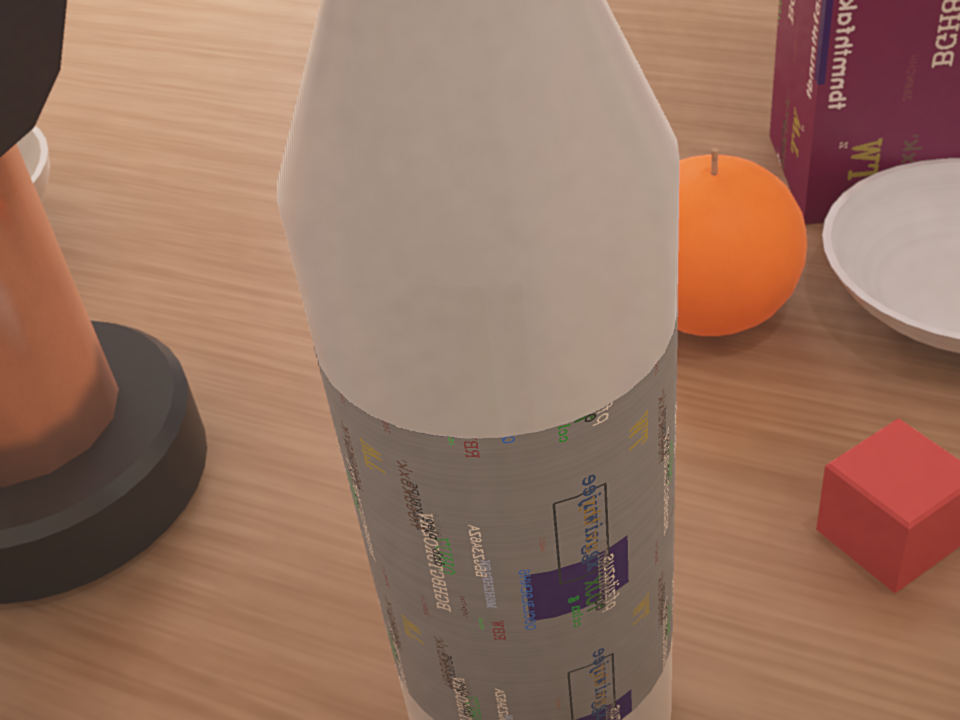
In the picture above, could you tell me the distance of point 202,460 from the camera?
1.392ft

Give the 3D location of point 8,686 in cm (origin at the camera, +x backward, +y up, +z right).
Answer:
(-36.9, -10.2, -14.8)

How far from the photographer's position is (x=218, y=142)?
23.93 inches

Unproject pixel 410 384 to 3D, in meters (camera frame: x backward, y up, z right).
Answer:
(-0.213, -0.004, -0.013)

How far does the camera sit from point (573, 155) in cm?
19.2

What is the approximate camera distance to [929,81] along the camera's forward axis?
1.511 ft

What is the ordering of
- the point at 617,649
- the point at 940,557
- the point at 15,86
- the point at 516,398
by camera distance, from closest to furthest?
the point at 516,398
the point at 617,649
the point at 15,86
the point at 940,557

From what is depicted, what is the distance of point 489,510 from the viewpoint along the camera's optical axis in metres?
0.232

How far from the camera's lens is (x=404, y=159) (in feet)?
0.622

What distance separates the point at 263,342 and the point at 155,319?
0.177 ft

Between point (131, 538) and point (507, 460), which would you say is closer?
point (507, 460)

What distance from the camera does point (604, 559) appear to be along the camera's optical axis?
9.84 inches

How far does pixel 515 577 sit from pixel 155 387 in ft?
0.694

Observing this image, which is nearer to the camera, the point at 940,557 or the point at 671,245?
the point at 671,245

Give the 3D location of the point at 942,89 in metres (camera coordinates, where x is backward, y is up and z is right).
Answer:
(-0.463, 0.106, 0.182)

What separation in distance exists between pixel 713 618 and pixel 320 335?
0.190 meters

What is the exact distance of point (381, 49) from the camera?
0.186 meters

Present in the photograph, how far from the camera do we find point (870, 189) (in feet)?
1.564

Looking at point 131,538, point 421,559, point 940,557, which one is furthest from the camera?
point 131,538

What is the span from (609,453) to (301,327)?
10.93 inches

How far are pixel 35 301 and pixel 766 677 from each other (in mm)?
246

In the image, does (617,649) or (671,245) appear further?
(617,649)

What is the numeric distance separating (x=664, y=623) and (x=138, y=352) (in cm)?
23.0
